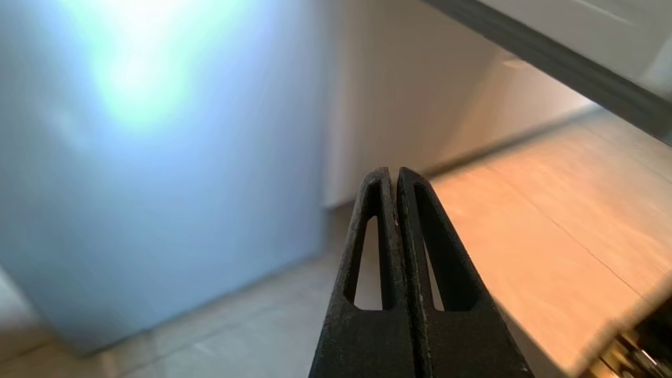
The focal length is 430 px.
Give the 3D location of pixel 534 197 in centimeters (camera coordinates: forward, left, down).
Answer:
(143.0, -67.9, 2.9)

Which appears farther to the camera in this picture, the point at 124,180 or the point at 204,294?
the point at 204,294

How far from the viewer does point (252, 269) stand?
3.490ft

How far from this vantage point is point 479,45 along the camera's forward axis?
1.060m

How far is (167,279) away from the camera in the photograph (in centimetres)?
93.3

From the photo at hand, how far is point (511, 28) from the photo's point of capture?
1.261ft

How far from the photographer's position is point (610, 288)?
1190 mm

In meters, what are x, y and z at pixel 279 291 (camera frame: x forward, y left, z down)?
(1.123, 0.146, 0.266)

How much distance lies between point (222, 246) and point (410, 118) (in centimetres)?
56.8

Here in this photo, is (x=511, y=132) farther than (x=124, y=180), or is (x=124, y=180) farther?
(x=511, y=132)

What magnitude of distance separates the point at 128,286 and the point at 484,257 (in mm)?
928

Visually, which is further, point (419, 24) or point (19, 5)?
point (419, 24)

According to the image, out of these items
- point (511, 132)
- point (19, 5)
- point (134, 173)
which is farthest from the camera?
point (511, 132)

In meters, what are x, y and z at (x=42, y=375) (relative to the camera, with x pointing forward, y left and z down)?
(0.952, 0.637, 0.406)

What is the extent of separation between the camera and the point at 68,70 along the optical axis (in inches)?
22.89

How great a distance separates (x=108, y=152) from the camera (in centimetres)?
68.4

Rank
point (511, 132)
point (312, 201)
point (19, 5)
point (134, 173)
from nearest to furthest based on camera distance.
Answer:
point (19, 5) < point (134, 173) < point (312, 201) < point (511, 132)

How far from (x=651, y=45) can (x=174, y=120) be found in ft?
2.091

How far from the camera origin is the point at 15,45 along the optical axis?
1.761ft

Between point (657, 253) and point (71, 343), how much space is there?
1.623 meters

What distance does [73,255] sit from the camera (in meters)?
0.772

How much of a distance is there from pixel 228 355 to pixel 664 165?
5.640 ft

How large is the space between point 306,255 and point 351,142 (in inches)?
13.09
